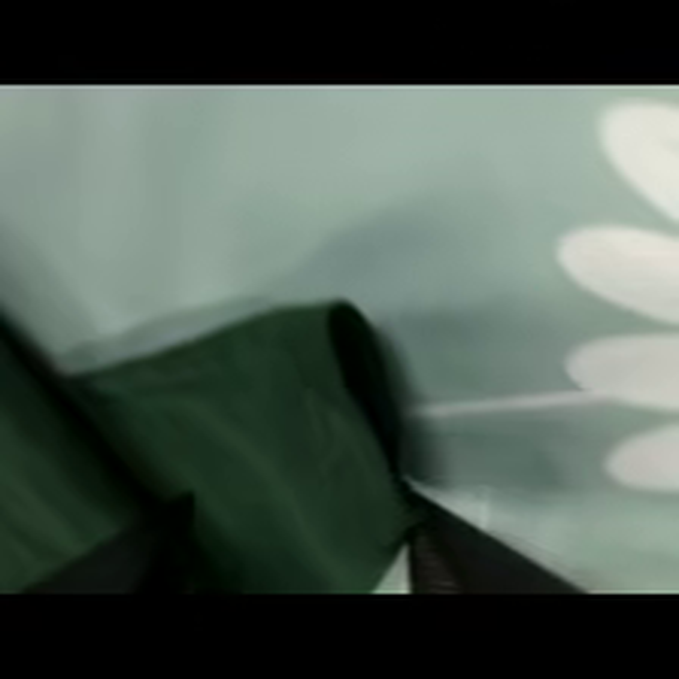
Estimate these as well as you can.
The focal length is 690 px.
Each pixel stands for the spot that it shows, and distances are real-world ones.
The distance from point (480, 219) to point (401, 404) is 4.5 cm.
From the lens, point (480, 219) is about 13.1 cm away.
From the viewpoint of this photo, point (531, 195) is 12.3 cm away.
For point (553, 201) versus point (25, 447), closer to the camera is point (553, 201).
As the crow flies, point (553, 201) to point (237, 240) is 7.1 cm.
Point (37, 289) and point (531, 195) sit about 15.1 cm from each other.
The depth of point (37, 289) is 21.4 cm.
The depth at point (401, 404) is 15.6 cm.
